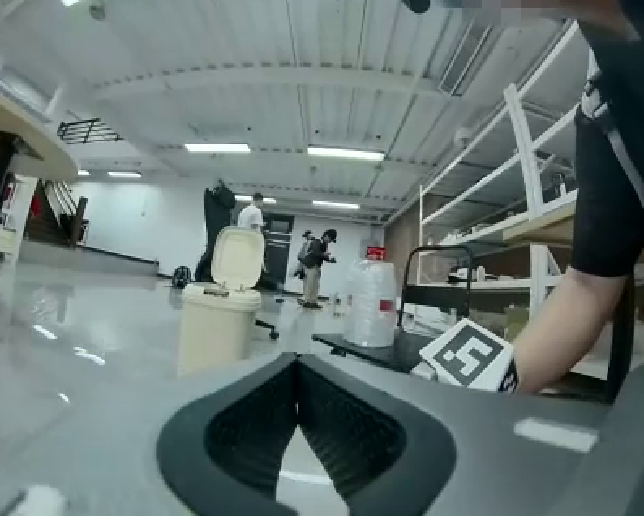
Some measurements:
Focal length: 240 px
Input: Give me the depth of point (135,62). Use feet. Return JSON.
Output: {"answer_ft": 6.7}
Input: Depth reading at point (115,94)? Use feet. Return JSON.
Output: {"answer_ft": 7.8}
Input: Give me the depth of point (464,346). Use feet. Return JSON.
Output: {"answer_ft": 0.7}
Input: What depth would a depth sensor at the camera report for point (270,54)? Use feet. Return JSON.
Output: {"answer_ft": 7.2}
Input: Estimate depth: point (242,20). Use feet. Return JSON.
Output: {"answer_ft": 5.6}
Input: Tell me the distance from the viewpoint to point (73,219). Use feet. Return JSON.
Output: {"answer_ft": 13.2}
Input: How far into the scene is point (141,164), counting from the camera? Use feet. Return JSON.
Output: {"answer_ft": 15.1}
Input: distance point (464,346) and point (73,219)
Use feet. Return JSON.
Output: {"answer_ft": 23.3}
